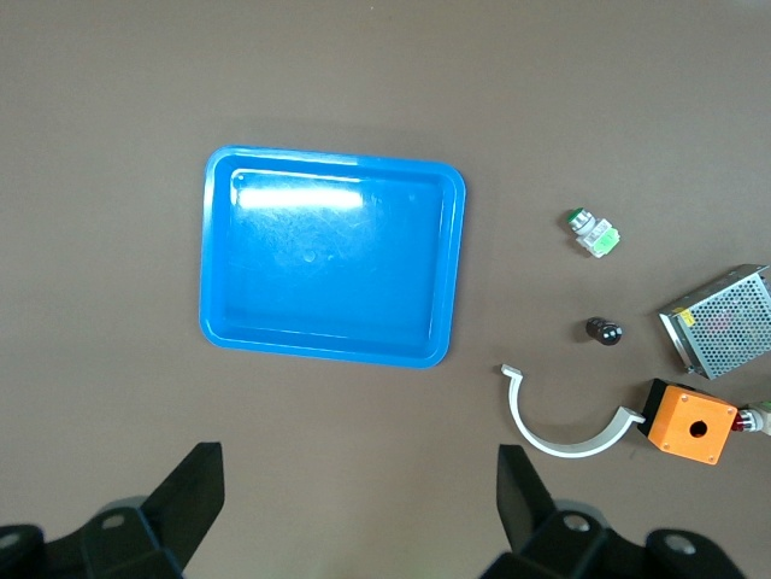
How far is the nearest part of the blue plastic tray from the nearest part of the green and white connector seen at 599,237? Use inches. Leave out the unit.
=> 5.1
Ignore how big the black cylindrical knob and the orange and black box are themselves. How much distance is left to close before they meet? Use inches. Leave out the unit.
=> 3.8
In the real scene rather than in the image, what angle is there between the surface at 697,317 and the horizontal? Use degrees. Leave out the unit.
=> 5
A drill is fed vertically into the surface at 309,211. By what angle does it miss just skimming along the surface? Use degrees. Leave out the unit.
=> 90
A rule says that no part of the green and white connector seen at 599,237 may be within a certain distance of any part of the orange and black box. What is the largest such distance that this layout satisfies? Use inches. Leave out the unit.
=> 7.2
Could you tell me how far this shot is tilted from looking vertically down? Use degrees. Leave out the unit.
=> 8
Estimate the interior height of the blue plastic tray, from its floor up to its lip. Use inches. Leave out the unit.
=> 1.1
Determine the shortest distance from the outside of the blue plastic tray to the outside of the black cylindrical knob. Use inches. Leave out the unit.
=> 7.0
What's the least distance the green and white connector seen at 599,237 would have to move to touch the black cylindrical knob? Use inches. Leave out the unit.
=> 3.1
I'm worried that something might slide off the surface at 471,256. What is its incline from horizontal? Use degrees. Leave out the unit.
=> 0
